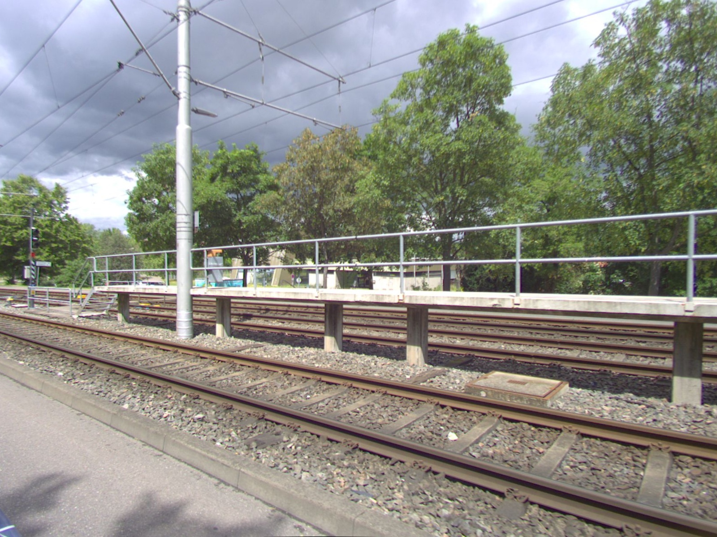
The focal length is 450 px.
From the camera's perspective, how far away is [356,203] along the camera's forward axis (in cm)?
2104

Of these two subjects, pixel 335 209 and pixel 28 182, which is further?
pixel 28 182

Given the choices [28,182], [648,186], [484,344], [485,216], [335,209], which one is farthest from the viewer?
[28,182]

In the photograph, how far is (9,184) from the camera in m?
57.0

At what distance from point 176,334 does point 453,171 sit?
13.1 meters

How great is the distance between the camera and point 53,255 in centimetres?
5784

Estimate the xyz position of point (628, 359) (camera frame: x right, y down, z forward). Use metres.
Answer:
(4.23, 1.38, 7.40)

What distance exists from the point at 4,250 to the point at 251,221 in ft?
171

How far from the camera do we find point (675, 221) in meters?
15.0

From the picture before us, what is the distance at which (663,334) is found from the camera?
8.85 meters

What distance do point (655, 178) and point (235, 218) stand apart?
19.2 m

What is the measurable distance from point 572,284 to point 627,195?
2071cm

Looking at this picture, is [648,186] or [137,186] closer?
[648,186]

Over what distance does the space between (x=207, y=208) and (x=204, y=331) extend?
1654 centimetres

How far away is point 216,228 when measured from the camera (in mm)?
30686

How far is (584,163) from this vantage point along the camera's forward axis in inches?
605

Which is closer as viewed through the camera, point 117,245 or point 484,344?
point 484,344

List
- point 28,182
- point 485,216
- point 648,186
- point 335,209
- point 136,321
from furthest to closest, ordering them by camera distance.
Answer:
point 28,182 → point 335,209 → point 485,216 → point 648,186 → point 136,321

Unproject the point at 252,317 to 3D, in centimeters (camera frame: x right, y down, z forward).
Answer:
(-323, 145, 1338)

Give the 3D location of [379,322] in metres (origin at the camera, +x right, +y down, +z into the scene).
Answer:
(0.52, 1.38, 11.82)

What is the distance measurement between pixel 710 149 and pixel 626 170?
255 cm

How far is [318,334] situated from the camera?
384 inches

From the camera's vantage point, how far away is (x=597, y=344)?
316 inches
